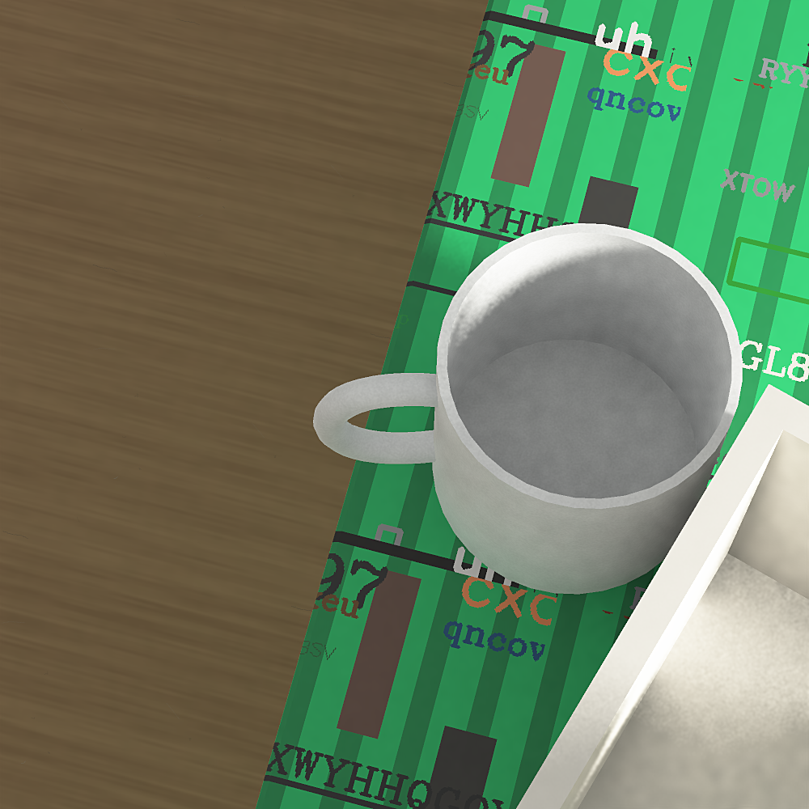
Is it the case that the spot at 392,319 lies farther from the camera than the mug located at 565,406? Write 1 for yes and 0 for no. 1
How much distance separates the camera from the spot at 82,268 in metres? 1.522
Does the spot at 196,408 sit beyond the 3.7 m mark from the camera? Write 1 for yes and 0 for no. 0
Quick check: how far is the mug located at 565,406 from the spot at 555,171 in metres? 0.085
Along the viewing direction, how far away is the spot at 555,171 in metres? 0.813
